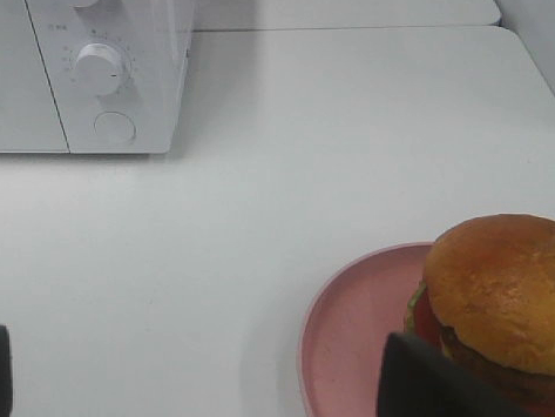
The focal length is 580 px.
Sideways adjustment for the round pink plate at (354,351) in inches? 3.9 to the right
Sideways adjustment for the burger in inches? 5.5 to the right
